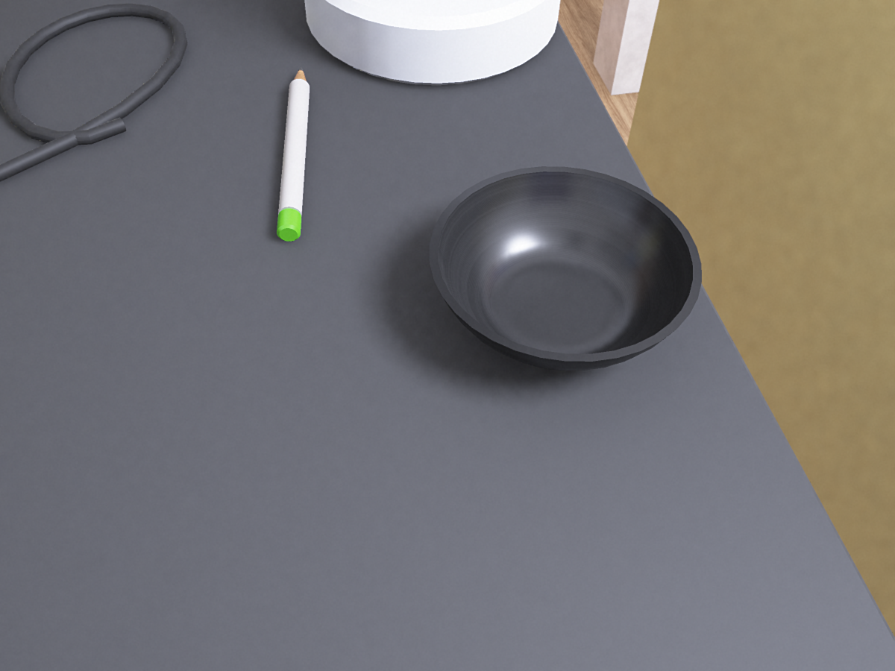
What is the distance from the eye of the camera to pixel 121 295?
1.098ft

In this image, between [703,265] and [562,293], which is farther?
[703,265]

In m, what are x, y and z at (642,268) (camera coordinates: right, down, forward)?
(0.071, -0.024, 0.334)

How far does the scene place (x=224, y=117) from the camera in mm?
403

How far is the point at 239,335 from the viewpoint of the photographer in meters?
0.324

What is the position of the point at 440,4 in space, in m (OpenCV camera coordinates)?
(-0.003, -0.146, 0.402)

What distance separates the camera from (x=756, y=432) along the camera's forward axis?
0.996 ft

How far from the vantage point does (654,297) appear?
32.5 cm

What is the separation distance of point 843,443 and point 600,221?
0.423m

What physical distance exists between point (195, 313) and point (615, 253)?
0.512 feet

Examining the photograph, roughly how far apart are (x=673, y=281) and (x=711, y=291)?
553 mm

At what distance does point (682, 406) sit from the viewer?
1.015 feet

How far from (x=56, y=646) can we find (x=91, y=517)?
39 millimetres

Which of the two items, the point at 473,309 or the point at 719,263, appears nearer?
the point at 473,309

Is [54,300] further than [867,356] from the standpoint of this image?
No

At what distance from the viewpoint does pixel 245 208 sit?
1.201 ft

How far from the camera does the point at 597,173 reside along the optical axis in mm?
341
